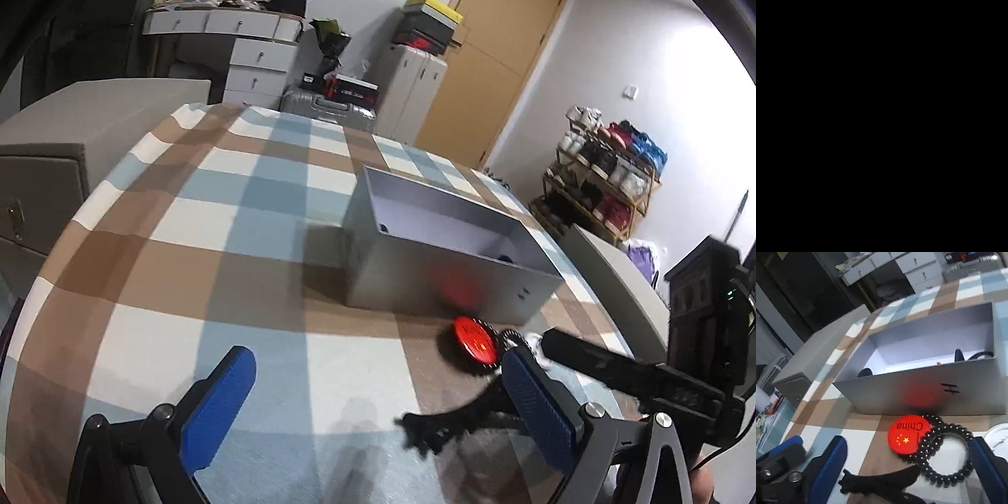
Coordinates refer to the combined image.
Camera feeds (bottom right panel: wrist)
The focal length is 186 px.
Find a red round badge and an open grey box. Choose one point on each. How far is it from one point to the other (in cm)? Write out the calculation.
Red round badge: at (906, 435), depth ≈ 17.0 cm
Open grey box: at (935, 393), depth ≈ 15.8 cm
Offset across the image ≈ 4.7 cm
Depth offset = 17.0 − 15.8 = 1.2 cm
Total distance = √(offset across the image² + depth offset²) = √(4.7² + 1.2²) = 4.9 cm
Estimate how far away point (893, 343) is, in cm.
26.0
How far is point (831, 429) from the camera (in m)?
0.262
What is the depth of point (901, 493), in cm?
13.0
